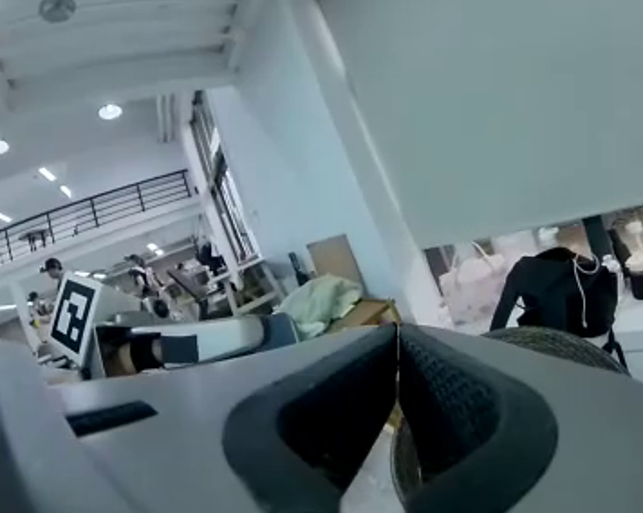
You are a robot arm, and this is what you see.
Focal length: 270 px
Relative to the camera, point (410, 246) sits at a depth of 4.8 feet.
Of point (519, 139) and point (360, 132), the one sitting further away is point (360, 132).
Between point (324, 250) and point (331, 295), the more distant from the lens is point (324, 250).
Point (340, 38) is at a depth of 4.1 feet.
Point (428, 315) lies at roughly 4.9 feet from the camera.
